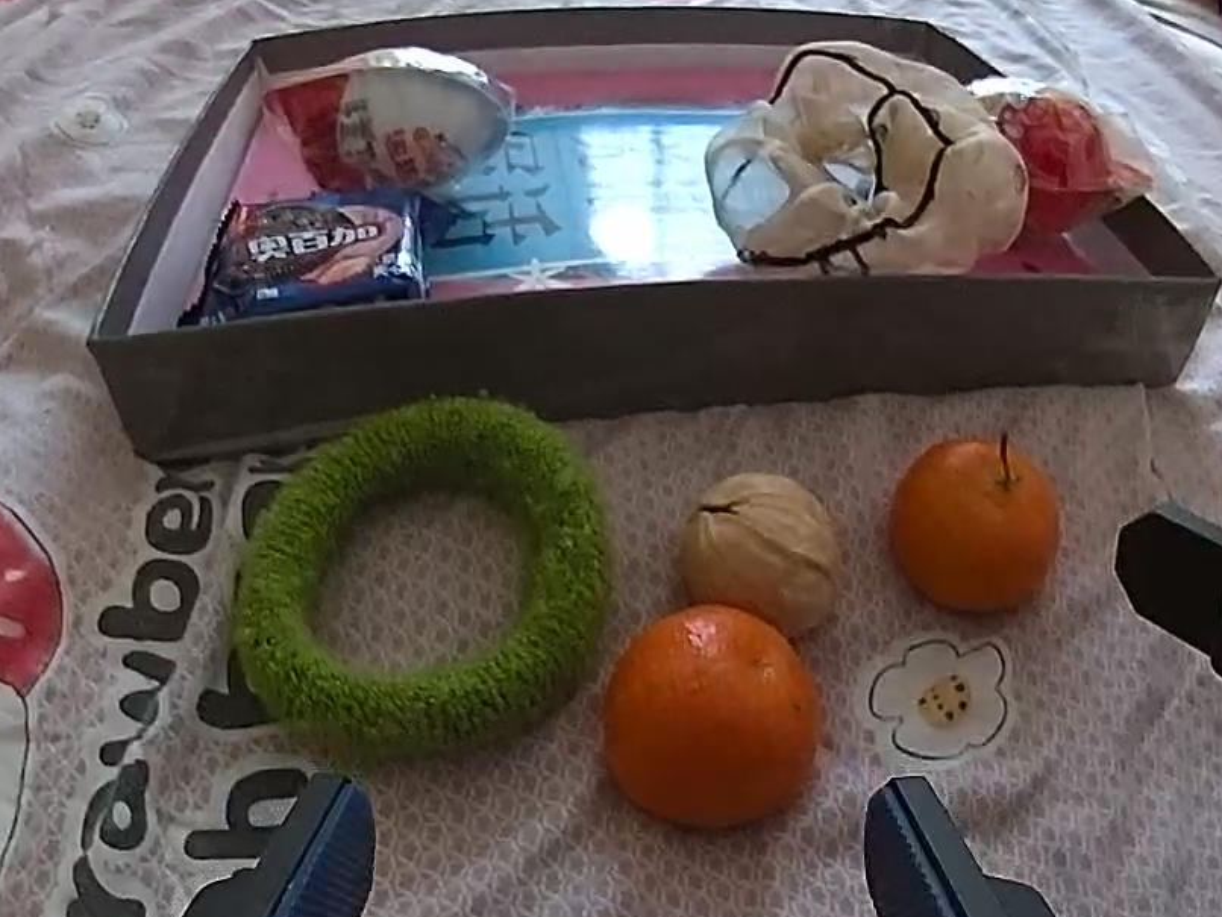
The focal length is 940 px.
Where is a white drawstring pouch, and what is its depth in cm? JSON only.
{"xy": [872, 178], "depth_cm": 23.2}
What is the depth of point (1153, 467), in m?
0.224
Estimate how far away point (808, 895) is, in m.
0.153
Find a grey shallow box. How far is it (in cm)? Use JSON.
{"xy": [645, 367], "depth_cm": 21.8}
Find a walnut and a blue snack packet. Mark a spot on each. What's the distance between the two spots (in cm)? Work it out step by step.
Walnut: pixel (761, 552), depth ~ 17.6 cm
Blue snack packet: pixel (319, 256), depth ~ 21.6 cm
Difference across the image ~ 12.6 cm
Depth difference = 21.6 - 17.6 = 4.0 cm
Straight-line distance = sqrt(difference across the image**2 + depth difference**2) = sqrt(12.6**2 + 4.0**2) = 13.2 cm
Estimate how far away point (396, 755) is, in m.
0.169
